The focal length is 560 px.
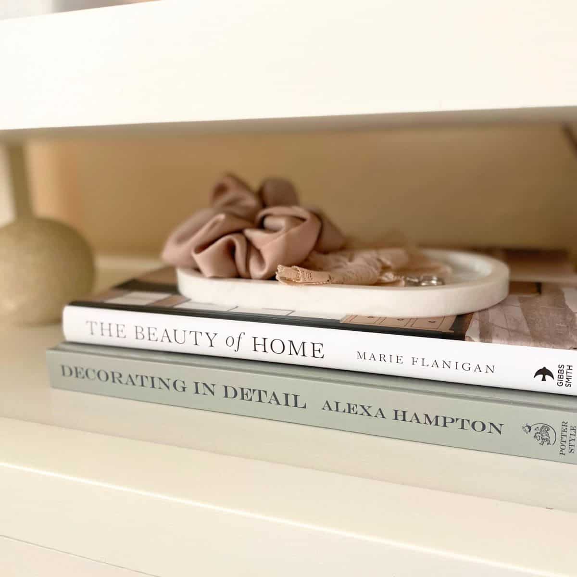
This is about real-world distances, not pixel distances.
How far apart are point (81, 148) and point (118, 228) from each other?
0.15m

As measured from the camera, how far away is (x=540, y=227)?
827mm

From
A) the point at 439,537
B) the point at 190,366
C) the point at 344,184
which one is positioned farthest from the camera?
the point at 344,184

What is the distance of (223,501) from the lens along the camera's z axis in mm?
316

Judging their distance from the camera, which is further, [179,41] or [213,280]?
[213,280]

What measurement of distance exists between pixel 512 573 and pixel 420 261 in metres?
0.30

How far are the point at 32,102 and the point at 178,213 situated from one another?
590 millimetres

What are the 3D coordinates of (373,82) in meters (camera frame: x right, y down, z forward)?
(0.05, -0.12, 0.32)

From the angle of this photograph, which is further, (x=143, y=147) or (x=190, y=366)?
(x=143, y=147)

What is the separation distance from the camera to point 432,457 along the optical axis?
0.35 metres

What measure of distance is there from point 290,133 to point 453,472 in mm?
618

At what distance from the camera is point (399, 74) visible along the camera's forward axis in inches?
12.5

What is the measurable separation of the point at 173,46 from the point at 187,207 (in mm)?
632

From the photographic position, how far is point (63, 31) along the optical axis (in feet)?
1.23

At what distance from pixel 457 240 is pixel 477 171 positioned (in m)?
0.11

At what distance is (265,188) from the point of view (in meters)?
0.54

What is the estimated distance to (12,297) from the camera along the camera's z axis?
0.59 m

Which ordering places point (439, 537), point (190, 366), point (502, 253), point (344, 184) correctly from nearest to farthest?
point (439, 537)
point (190, 366)
point (502, 253)
point (344, 184)

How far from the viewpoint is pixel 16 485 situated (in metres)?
0.36

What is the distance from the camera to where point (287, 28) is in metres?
0.33

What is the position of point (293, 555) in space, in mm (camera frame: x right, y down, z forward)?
(3, 145, 302)

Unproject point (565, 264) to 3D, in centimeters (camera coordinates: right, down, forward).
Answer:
(27, -2, 54)

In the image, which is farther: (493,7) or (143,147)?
(143,147)
